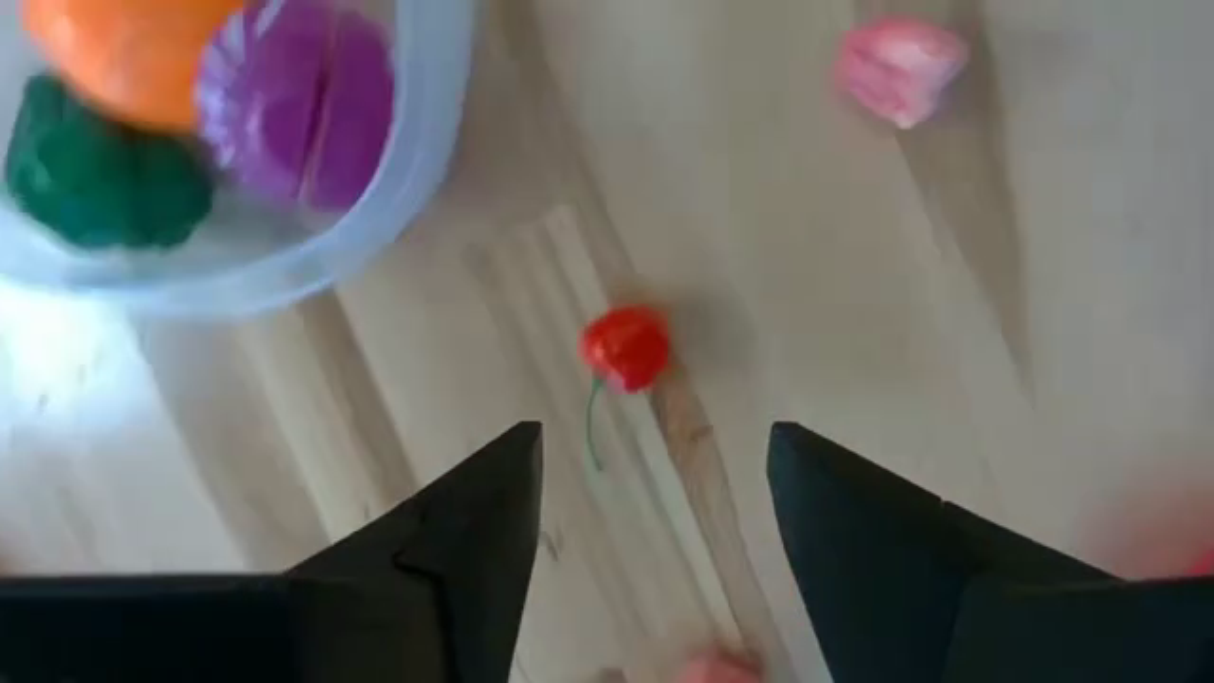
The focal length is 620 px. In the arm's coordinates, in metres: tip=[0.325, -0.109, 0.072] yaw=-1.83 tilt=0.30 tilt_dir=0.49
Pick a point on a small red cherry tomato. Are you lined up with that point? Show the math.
Small red cherry tomato: at (626, 338)
Spot straight below the gripper: (701, 375)
Offset right in the image: about -0.020 m
Offset up in the image: about 0.013 m
Image right, in the arm's axes = (cos(yaw), sin(yaw)) = (cos(-1.83), sin(-1.83)) = (-0.256, -0.967)
Image up, in the arm's axes = (-sin(yaw), cos(yaw)) = (0.967, -0.256)
Move = offset right * image right + offset up * image up = -0.020 * (-0.256, -0.967) + 0.013 * (0.967, -0.256) = (0.018, 0.016) m
Goal = tip + move = (0.325, -0.109) + (0.018, 0.016) = (0.343, -0.093) m
Distance to move = sqrt(0.018^2 + 0.016^2) = 0.024 m
Lined up (within 0.02 m)? 0.024 >= 0.02, so no
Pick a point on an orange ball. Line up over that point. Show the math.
Orange ball: at (120, 46)
Spot straight below the gripper: (701, 375)
Offset right in the image: about -0.144 m
Offset up in the image: about 0.089 m
Image right, in the arm's axes = (cos(yaw), sin(yaw)) = (cos(-1.83), sin(-1.83)) = (-0.256, -0.967)
Image up, in the arm's axes = (-sin(yaw), cos(yaw)) = (0.967, -0.256)
Move = offset right * image right + offset up * image up = -0.144 * (-0.256, -0.967) + 0.089 * (0.967, -0.256) = (0.123, 0.116) m
Goal = tip + move = (0.325, -0.109) + (0.123, 0.116) = (0.448, 0.007) m
Distance to move = sqrt(0.123^2 + 0.116^2) = 0.169 m
Lined up before moving (within 0.02 m)? 0.169 >= 0.02, so no
